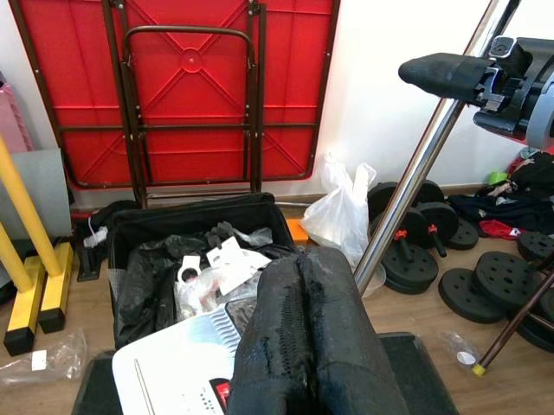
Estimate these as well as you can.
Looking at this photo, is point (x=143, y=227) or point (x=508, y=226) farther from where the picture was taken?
Point (x=508, y=226)
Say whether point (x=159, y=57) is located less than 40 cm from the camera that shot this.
No
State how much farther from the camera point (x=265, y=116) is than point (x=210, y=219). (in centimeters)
16.5 cm
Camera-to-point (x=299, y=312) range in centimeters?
7.4 cm
